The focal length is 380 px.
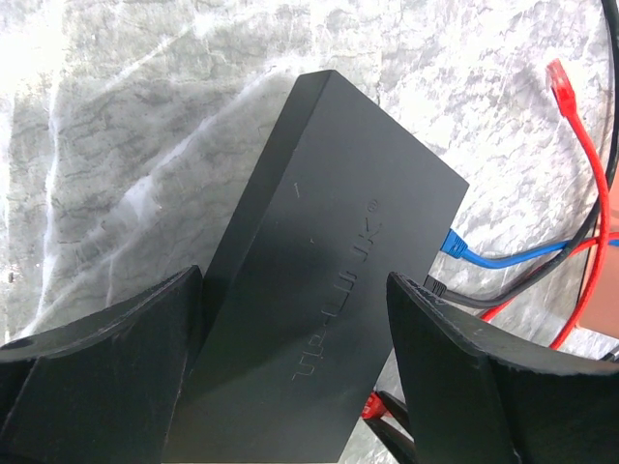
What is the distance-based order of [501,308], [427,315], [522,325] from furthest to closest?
[522,325] > [501,308] > [427,315]

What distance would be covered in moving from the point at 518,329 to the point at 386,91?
241mm

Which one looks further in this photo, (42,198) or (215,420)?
(215,420)

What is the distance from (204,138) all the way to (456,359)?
11.4 centimetres

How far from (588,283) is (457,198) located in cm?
24.2

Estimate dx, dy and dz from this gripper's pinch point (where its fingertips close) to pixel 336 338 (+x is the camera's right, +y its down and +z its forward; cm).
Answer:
(1.8, 2.8, 1.8)

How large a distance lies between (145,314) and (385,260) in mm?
106

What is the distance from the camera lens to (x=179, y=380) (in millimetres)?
126

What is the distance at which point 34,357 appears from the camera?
62 mm

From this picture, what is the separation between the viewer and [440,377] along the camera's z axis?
88mm

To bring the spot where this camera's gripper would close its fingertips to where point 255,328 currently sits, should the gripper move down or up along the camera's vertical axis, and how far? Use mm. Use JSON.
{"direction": "down", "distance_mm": 18}

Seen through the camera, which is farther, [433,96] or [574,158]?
[574,158]

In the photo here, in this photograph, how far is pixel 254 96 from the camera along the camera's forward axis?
0.489 feet

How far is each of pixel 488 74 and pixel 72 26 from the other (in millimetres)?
206

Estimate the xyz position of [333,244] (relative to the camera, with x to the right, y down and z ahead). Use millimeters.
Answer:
(10, 4, 153)

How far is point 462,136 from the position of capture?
21.8cm

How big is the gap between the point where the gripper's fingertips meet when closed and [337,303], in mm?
25

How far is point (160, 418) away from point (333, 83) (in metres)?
0.123

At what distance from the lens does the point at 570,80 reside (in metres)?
0.261

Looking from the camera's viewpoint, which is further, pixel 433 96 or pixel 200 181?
pixel 433 96

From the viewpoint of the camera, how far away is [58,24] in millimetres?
113

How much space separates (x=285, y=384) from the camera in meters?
0.159

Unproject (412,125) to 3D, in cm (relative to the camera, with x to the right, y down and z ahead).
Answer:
(5.4, -5.7, 19.6)

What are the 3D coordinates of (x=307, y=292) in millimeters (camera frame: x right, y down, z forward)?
(0, 23, 153)

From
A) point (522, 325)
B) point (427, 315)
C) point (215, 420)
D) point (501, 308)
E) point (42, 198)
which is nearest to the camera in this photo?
point (427, 315)

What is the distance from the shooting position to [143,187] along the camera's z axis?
136mm

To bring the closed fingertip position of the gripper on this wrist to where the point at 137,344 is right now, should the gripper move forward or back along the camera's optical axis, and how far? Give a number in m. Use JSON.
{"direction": "back", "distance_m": 0.053}
